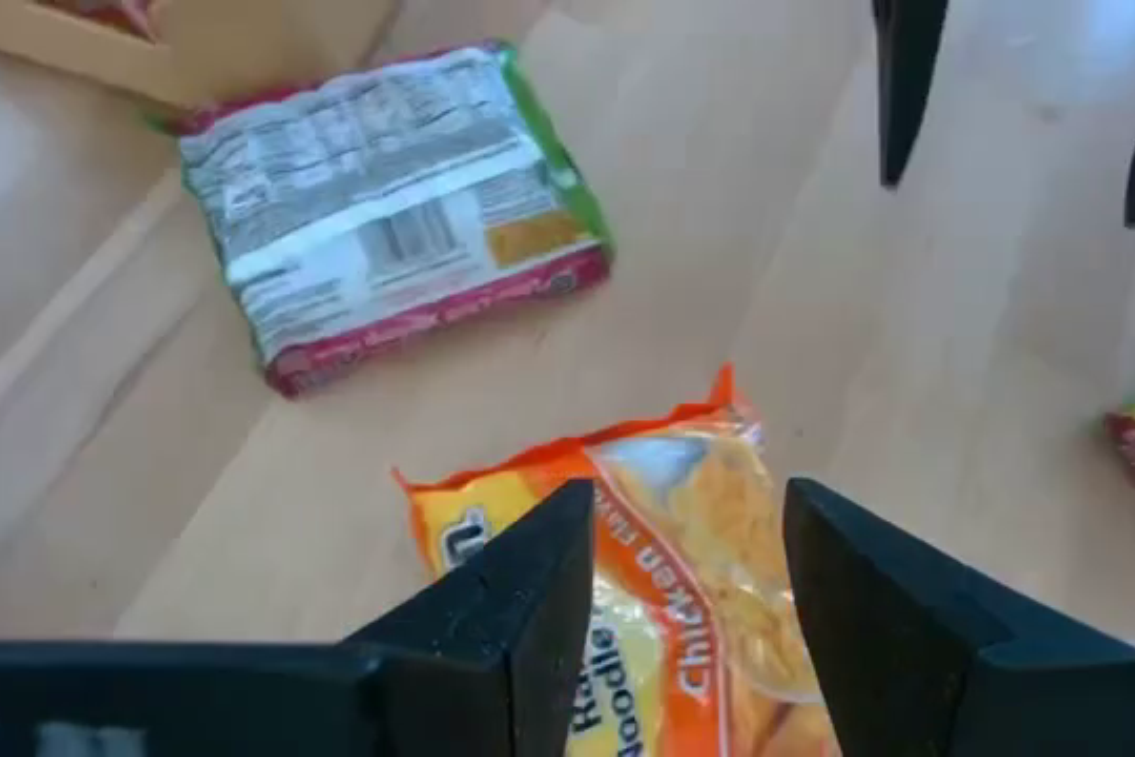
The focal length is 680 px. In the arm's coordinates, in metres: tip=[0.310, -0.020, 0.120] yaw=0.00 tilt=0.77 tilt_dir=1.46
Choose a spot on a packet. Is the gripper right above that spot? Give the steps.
Packet: pixel (640, 551)
Where the gripper would land: (625, 585)
Gap right in the picture ~ 0.004 m
Gap up in the picture ~ 0.010 m
Picture right, in the arm's axes = (cos(yaw), sin(yaw)) = (cos(0.00), sin(0.00)) = (1.000, 0.000)
Picture up, in the arm's axes = (-sin(yaw), cos(yaw)) = (0.000, 1.000)
Move = gap right * picture right + gap up * picture up = 0.004 * (1.000, 0.000) + 0.010 * (0.000, 1.000) = (0.004, 0.010) m
Target = tip + move = (0.310, -0.020) + (0.004, 0.010) = (0.314, -0.010) m
Length of the move = sqrt(0.004**2 + 0.010**2) = 0.011 m
Lined up (within 0.02 m)? 0.011 < 0.02, so yes
